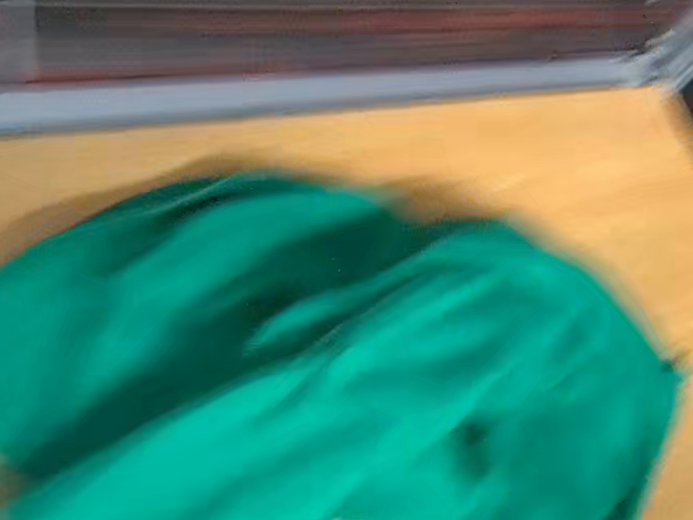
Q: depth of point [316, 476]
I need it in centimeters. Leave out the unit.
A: 30.4
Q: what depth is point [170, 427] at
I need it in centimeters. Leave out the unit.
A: 28.7
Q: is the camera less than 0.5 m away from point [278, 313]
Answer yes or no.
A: Yes
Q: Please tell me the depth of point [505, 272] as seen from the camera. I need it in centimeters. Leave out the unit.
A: 37.6
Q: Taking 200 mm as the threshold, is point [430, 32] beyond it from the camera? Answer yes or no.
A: Yes
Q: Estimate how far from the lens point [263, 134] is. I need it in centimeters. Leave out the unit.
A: 41.0
